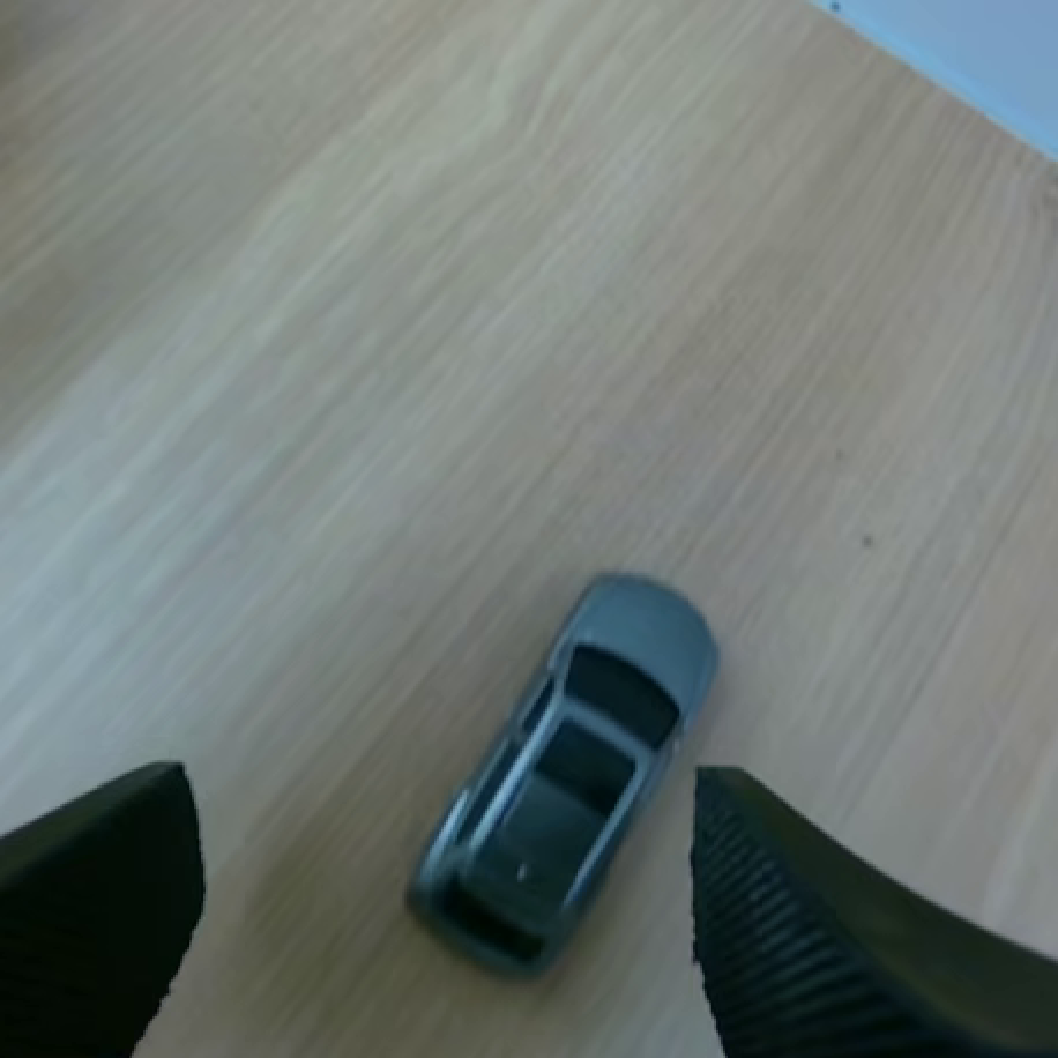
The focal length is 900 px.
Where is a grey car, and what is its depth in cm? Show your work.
Position in the image: (569, 770)
Endpoints: (462, 950), (676, 593)
Span in pixels = sqrt((676 - 462)^2 + (950 - 593)^2) = 416 px
True span ≈ 6.6 cm
Distance = focal length * true span / span in pixels = 900 * 6.6 / 416 = 14.3 cm
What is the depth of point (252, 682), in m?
0.152
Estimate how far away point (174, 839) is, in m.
0.110
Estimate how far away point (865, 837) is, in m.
0.160
